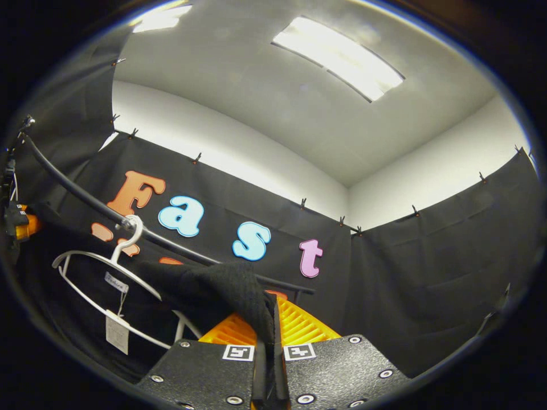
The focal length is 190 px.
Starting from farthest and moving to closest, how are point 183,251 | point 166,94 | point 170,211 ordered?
point 166,94, point 170,211, point 183,251

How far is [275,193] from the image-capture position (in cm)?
114.4

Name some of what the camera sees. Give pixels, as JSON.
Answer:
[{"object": "paper tag", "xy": [117, 332]}]

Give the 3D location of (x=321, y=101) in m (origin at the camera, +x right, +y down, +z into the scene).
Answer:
(0.490, -1.173, 1.518)

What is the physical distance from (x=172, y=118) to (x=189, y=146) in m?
0.555

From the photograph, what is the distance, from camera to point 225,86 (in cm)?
158.6

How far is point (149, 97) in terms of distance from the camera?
142.7cm

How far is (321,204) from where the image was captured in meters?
1.827

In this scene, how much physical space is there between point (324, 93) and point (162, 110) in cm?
175.4

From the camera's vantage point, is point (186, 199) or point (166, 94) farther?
point (166, 94)

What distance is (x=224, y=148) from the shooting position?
5.327 feet

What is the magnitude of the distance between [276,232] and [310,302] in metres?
0.507

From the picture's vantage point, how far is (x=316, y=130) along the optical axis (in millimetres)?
1796

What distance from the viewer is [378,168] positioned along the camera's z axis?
6.222 feet

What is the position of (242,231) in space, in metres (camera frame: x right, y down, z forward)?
(-0.166, 0.161, 0.963)

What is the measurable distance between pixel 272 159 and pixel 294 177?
0.308 metres

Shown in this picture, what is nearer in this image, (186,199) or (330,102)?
(186,199)

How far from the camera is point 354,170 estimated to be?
6.699ft
